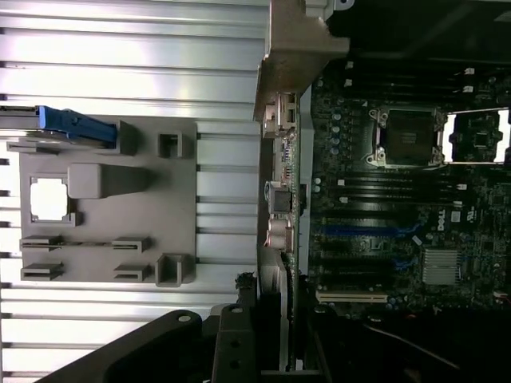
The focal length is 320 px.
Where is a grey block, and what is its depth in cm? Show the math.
Location: (174, 267)
Edge pixels: (175, 254), (175, 286)
Size in pixels = 286 − 254 = 32 px
Actual size ≈ 4.0 cm
Depth = focal length × actual size / size in pixels = 320 × 4.0 / 32 = 40.0 cm
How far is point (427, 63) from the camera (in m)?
0.373
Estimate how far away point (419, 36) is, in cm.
31.4
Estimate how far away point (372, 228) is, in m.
0.387
